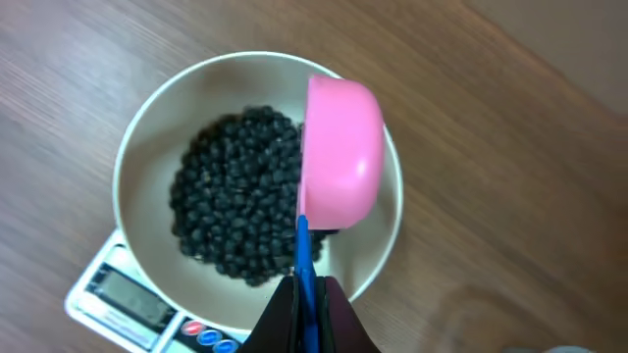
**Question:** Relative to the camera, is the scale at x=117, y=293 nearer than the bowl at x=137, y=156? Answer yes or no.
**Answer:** No.

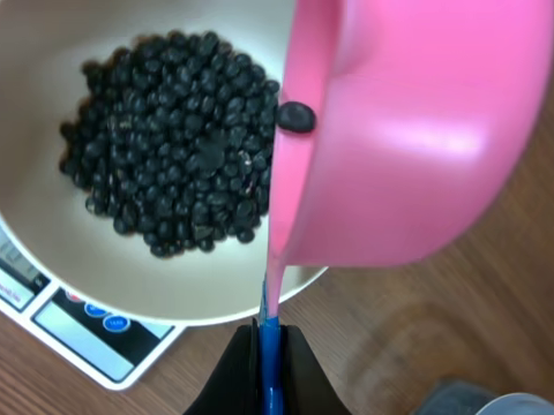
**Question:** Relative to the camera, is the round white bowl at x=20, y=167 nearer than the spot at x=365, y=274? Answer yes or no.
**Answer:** Yes.

